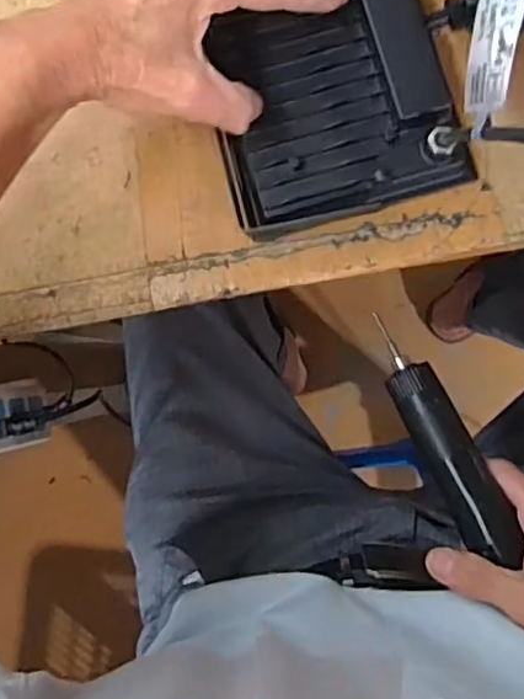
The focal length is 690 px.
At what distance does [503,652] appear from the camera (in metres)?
0.391

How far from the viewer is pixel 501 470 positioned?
0.457 metres

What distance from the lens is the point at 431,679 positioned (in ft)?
1.177

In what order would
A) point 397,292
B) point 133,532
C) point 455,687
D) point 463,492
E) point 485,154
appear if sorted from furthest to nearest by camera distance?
1. point 397,292
2. point 133,532
3. point 463,492
4. point 485,154
5. point 455,687

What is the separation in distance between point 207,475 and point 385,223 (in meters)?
0.306

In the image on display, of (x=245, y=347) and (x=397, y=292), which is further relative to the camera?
(x=397, y=292)

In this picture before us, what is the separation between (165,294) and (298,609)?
0.672 feet

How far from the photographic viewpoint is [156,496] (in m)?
0.608

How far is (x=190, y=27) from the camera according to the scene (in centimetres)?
32.1

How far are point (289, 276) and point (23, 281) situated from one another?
158 mm

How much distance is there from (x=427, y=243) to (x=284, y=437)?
0.290 metres

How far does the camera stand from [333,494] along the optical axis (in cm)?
60.7

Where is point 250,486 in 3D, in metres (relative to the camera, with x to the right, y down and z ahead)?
(-0.010, 0.117, 0.610)

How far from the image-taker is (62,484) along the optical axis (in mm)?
1273

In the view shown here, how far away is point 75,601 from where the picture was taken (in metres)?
1.273

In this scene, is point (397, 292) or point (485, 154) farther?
point (397, 292)

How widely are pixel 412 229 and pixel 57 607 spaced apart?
1.115m

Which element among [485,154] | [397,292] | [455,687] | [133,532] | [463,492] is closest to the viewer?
[455,687]

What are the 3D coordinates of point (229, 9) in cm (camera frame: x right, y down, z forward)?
(-1.6, -16.9, 33.0)

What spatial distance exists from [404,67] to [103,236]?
0.195 meters

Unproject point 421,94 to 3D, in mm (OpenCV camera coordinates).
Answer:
(86, -137, 361)

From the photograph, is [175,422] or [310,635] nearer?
[310,635]

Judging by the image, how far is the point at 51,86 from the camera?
308 mm
